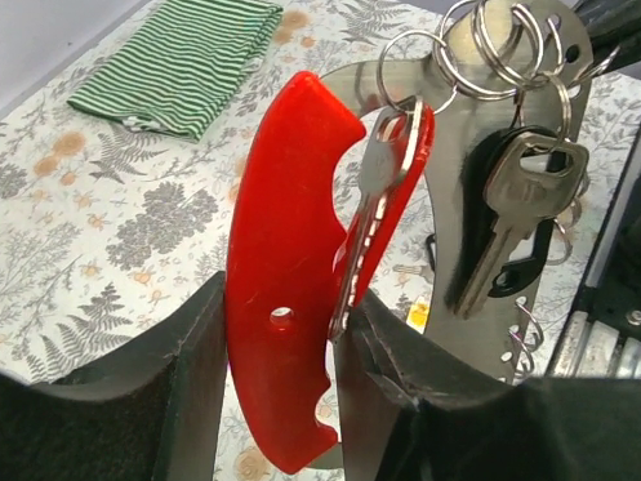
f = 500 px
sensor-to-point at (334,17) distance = 0.732 m.
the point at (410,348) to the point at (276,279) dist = 0.040 m.
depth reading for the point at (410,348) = 0.090 m.
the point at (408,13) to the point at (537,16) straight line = 0.691 m.
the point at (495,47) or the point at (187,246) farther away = The point at (187,246).
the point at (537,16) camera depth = 0.112 m.
